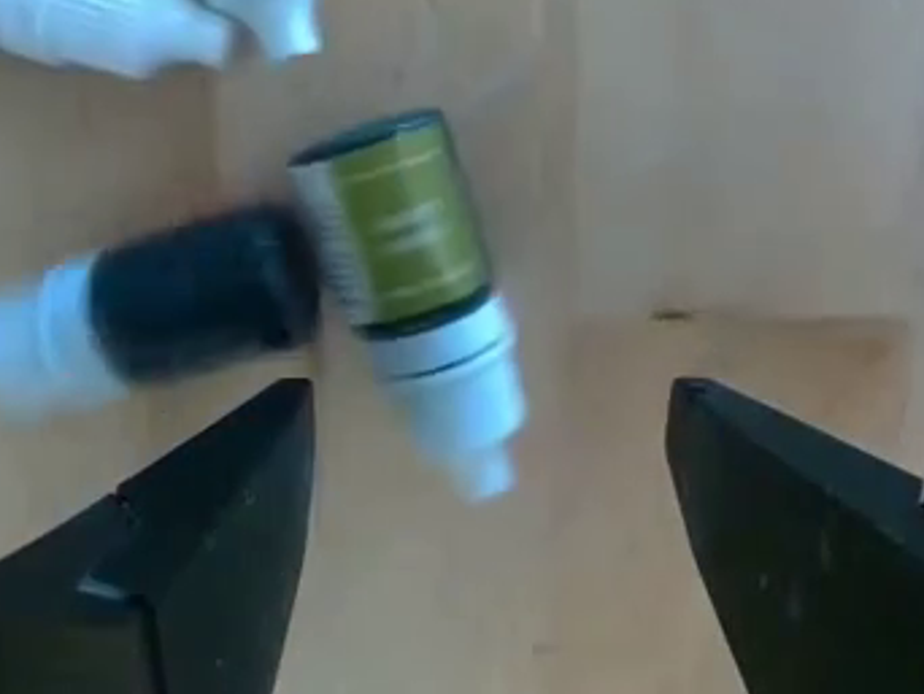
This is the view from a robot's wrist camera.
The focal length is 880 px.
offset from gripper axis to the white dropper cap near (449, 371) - 0.8 centimeters to the left / 1.0 centimeters up
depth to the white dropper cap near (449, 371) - 10.2 centimeters
